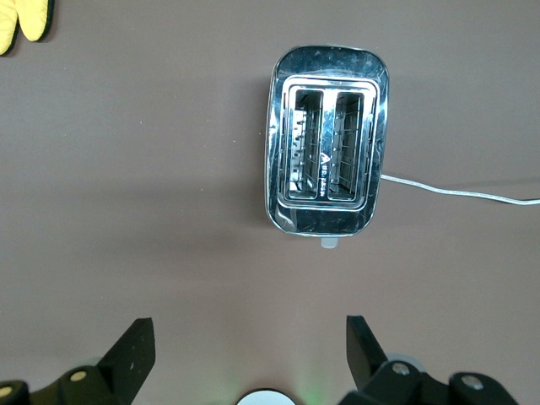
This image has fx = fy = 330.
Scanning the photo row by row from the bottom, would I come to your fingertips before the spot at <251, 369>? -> No.
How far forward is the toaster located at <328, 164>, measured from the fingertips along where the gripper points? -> Still 10.9 in.
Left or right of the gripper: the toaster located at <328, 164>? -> Right!
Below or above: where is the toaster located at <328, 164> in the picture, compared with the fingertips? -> In the picture, the toaster located at <328, 164> is above the fingertips.
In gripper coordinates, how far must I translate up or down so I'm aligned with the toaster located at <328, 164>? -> Move 3.1 in up.
